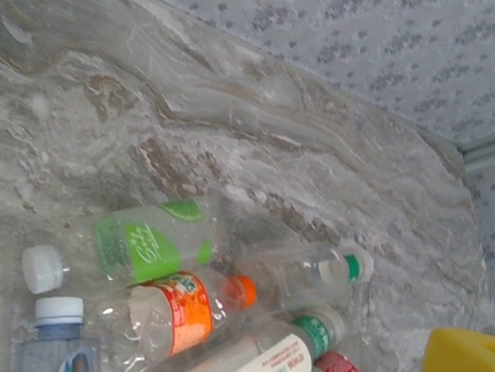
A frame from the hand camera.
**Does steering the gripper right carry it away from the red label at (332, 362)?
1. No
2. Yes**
1.

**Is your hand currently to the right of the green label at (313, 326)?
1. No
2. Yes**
1.

